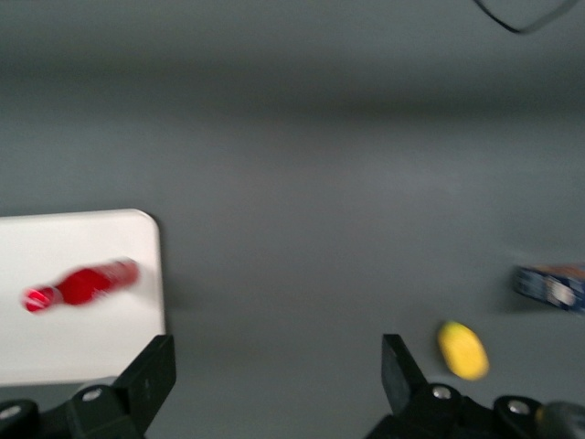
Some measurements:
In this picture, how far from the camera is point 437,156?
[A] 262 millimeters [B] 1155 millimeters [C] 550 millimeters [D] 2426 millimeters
[C] 550 millimeters
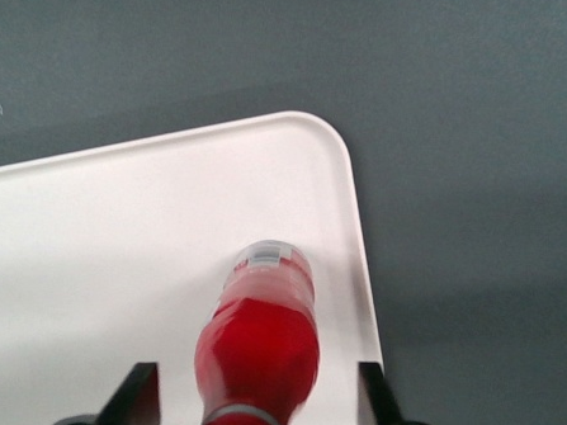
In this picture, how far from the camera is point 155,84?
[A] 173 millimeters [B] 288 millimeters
[B] 288 millimeters
